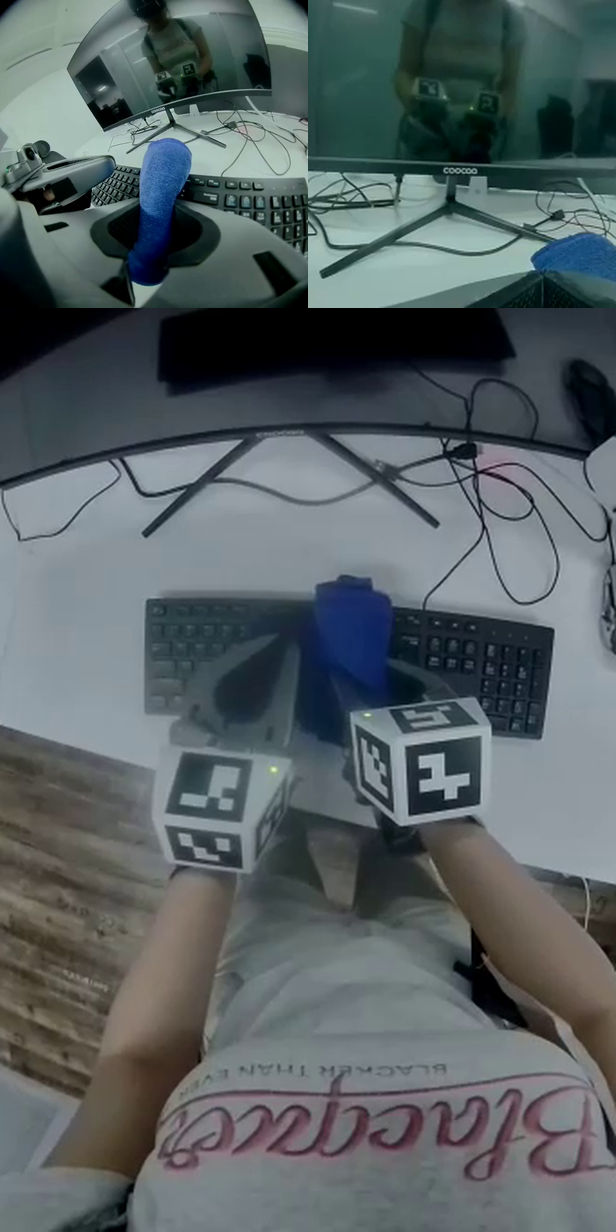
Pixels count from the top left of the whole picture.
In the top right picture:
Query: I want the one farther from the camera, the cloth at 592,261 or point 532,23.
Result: point 532,23
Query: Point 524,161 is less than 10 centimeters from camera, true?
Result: no
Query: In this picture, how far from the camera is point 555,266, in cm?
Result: ~13.3 centimeters
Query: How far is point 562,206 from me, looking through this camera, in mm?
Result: ~428 millimeters
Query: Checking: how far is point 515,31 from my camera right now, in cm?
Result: ~25.5 centimeters
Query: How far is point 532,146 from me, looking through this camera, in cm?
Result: ~29.5 centimeters
